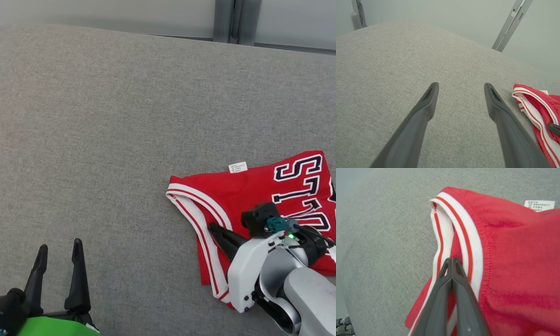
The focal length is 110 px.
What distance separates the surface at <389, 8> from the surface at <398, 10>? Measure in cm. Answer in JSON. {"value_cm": 6.8}
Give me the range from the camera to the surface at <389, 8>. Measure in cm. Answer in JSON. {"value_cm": 78.9}
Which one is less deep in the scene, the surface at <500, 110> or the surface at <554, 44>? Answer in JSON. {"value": "surface at <500, 110>"}
